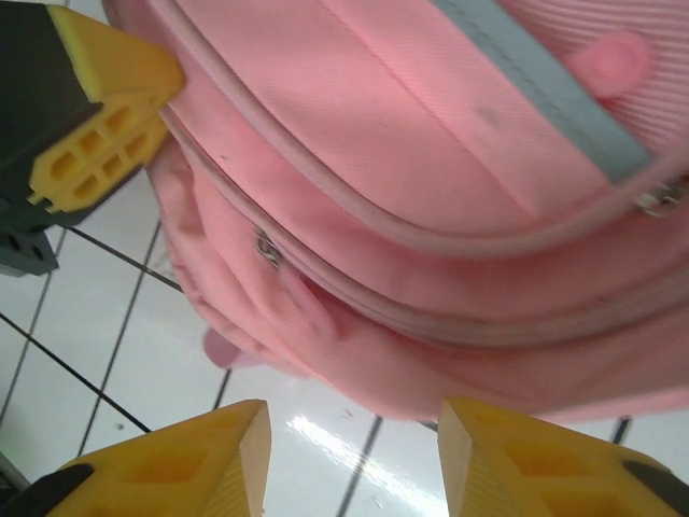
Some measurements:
Which way, left or right in the image, would the grey-green reflective strip be shoved if the metal zip slider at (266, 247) were pushed straight into it?
A. left
B. right
B
Is pulling the metal zip slider to the left in the photo a way to move it away from the grey-green reflective strip?
A. no
B. yes
B
In pixel coordinates with the origin at the top-left and y increasing downward, which has the larger y value: the grey-green reflective strip or the metal zip slider?
A. the metal zip slider
B. the grey-green reflective strip
A
If a level laser beam moves downward across the image from its top, which of the metal zip slider or the grey-green reflective strip does it cross first?
A. the grey-green reflective strip
B. the metal zip slider
A
